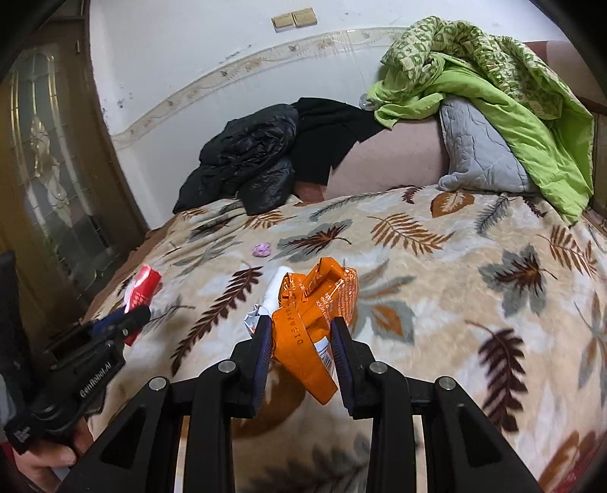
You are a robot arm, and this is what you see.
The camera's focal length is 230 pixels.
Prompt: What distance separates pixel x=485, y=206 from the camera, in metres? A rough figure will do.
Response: Roughly 0.38 metres

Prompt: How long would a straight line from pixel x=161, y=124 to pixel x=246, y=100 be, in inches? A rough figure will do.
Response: Roughly 17 inches

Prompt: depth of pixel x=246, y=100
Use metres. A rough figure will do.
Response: Roughly 0.76 metres

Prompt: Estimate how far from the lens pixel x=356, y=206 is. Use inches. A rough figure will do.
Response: Roughly 21 inches

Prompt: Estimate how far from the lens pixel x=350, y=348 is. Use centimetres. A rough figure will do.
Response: Roughly 9 centimetres

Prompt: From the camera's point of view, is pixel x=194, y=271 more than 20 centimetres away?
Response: Yes

